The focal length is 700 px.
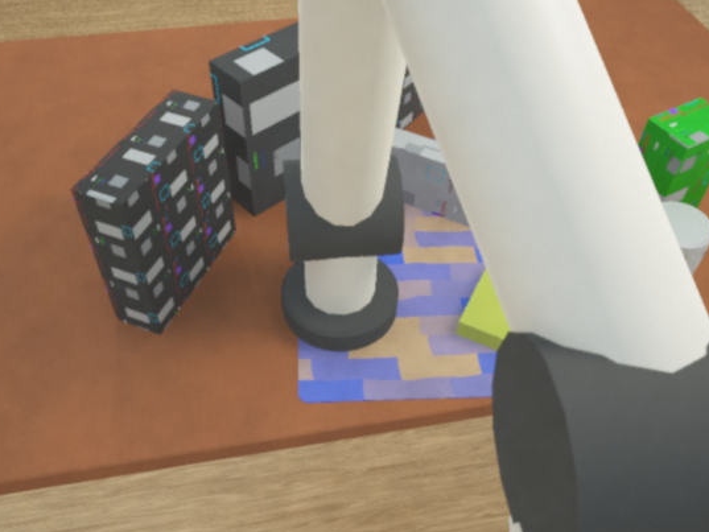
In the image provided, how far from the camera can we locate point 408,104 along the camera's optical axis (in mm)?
1036

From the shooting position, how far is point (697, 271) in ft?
2.89

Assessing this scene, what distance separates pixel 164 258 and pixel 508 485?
51.0 centimetres

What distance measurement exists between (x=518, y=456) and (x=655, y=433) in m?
0.07

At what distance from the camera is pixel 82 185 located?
0.66 meters

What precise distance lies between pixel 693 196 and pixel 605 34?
48.5 centimetres

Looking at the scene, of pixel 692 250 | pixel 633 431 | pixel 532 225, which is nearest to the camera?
pixel 633 431

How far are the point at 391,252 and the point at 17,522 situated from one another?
119.3 centimetres

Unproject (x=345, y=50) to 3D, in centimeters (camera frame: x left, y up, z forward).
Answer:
(0.6, 14.0, 45.2)

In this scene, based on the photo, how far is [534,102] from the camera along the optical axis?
0.28 meters

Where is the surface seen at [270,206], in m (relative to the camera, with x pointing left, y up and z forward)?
(0.113, 0.079, 0.933)

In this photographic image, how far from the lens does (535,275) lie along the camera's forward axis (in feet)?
0.94

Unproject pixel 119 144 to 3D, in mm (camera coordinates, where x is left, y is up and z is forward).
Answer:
(238, 123, 703)

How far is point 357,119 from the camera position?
1.695 feet

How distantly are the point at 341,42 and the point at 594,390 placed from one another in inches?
11.05

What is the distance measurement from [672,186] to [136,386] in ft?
2.19

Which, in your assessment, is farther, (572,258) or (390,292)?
(390,292)

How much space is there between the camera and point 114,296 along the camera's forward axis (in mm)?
770

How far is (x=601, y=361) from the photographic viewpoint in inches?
10.81

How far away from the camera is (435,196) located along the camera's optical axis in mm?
911

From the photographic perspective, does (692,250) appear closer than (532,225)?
No

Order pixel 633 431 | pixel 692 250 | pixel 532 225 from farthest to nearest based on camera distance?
pixel 692 250 > pixel 532 225 > pixel 633 431
